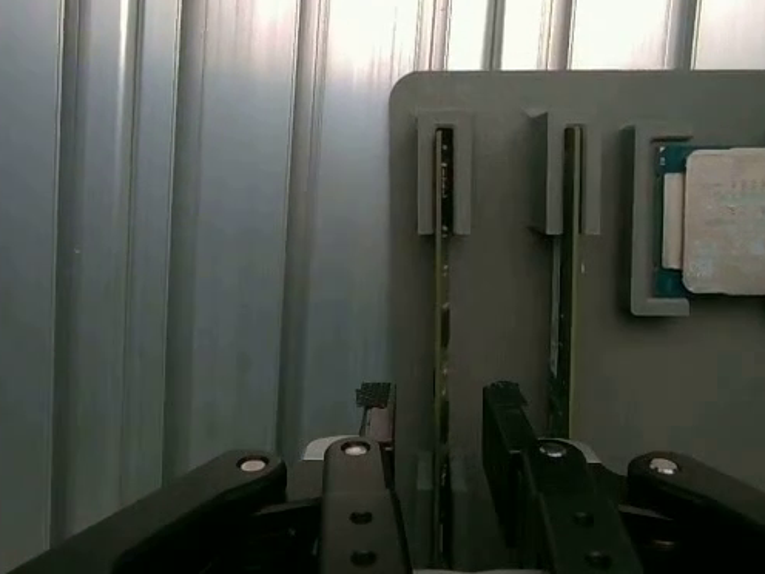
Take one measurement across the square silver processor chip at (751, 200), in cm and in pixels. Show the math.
True size ≈ 4.3 cm
Opposite edges: (750, 294), (753, 149)
Apparent size = √((753 − 750)² + (294 − 149)²) = 145 px
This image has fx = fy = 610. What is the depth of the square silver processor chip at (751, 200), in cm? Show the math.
Depth = focal length × true size ÷ apparent size = 610 × 4.3 ÷ 145 = 18.1 cm
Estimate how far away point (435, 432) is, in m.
0.175
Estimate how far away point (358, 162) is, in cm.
20.2
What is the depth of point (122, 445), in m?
0.212
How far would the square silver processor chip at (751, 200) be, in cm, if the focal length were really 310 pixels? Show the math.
Depth = focal length × true size ÷ apparent size = 310 × 4.3 ÷ 145 = 9.2 cm
